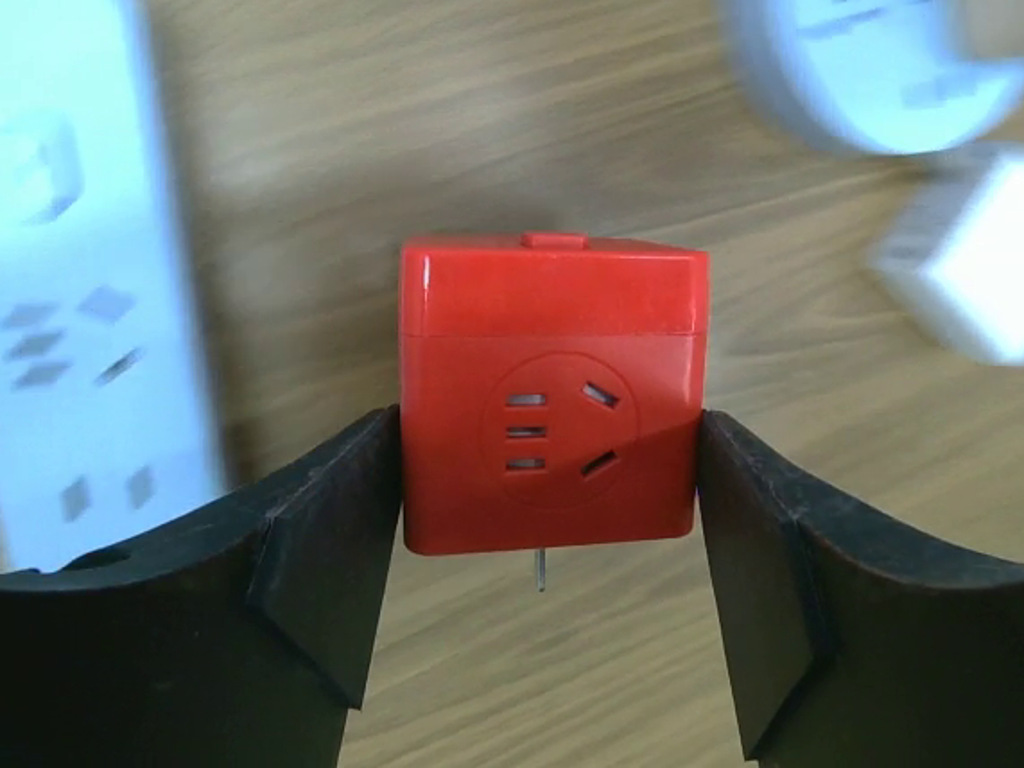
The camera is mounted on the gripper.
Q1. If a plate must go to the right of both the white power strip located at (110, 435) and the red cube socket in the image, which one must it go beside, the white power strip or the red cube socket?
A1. the red cube socket

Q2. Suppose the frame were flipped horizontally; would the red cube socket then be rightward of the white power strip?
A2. no

